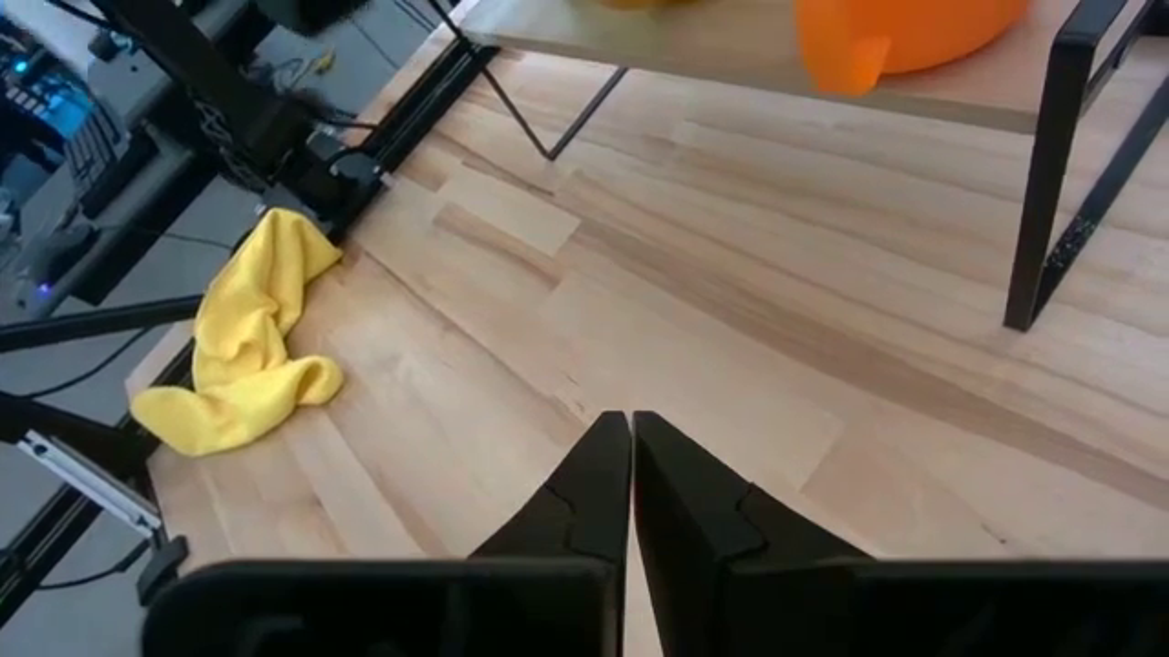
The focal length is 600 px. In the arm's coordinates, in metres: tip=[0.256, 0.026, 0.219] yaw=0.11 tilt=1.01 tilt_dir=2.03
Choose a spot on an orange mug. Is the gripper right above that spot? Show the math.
Orange mug: pixel (866, 37)
Spot straight below the gripper: (838, 605)
Gap right in the picture ≈ 0.071 m
Gap up in the picture ≈ 0.161 m
Picture right, in the arm's axes = (cos(yaw), sin(yaw)) = (cos(0.11), sin(0.11)) = (0.994, 0.110)
Picture up, in the arm's axes = (-sin(yaw), cos(yaw)) = (-0.110, 0.994)
Move = gap right · picture right + gap up · picture up = 0.071 · (0.994, 0.110) + 0.161 · (-0.110, 0.994) = (0.053, 0.168) m
Target = tip + move = (0.256, 0.026) + (0.053, 0.168) = (0.309, 0.194) m
Length of the move = √(0.053² + 0.168²) = 0.176 m
Lined up (within 0.02 m)? 0.176 ≥ 0.02, so no
